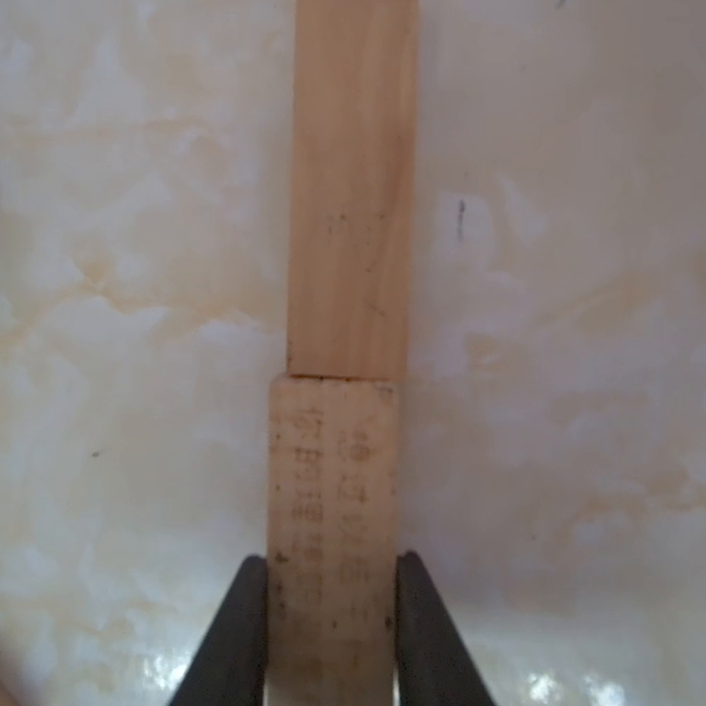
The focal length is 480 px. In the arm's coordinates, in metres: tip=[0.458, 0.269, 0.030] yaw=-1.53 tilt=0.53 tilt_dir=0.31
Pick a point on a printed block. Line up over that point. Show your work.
Printed block: pixel (332, 475)
Spot straight below the gripper: (324, 582)
Error right in the image ≈ 0.002 m
Error up in the image ≈ 0.022 m
Image right, in the arm's axes = (cos(yaw), sin(yaw)) = (cos(-1.53), sin(-1.53)) = (0.041, -0.999)
Image up, in the arm's axes = (-sin(yaw), cos(yaw)) = (0.999, 0.041)
Move = error right × image right + error up × image up = 0.002 × (0.041, -0.999) + 0.022 × (0.999, 0.041) = (0.022, -0.001) m
Goal = tip + move = (0.458, 0.269) + (0.022, -0.001) = (0.480, 0.268) m
Length of the move = √(0.022² + (-0.001)²) = 0.022 m
Lined up already (within 0.02 m)? 0.022 ≥ 0.02, so no
